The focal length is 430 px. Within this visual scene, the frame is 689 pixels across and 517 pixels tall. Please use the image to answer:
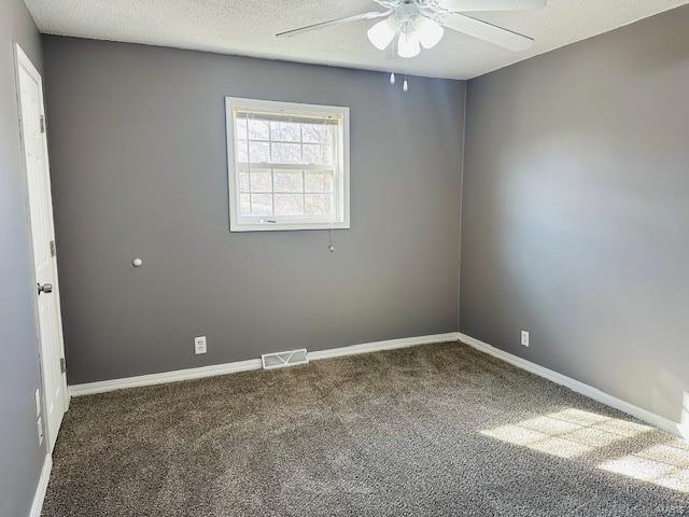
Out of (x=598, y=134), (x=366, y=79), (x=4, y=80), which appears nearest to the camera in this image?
(x=4, y=80)

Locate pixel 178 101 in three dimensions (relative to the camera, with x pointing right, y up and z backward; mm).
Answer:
(-1201, 1131, -3098)

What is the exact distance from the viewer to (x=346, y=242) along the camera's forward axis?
3730mm

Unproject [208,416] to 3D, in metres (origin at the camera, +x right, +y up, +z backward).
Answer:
(-0.87, -1.00, -2.73)

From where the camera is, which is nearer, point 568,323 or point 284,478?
point 284,478

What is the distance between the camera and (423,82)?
3.82 m

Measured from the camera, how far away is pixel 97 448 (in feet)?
7.79

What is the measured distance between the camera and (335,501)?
6.37 feet

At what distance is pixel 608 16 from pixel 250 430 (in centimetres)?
322

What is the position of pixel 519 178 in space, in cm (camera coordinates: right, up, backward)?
(142, 65, -347)

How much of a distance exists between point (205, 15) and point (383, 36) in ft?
3.74

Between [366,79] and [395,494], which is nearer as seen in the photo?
[395,494]

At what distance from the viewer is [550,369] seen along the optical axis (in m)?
3.28

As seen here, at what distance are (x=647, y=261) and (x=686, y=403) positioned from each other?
83 centimetres

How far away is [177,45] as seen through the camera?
3002mm

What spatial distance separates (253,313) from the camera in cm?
348

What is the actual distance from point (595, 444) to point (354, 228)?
229cm

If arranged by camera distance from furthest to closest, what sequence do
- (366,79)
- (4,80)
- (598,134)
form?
(366,79) > (598,134) > (4,80)

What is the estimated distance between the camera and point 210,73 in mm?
3158

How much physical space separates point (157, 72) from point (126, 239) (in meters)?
1.20

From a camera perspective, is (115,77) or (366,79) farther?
(366,79)

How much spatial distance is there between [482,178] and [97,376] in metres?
3.48

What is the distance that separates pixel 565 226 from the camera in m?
3.11
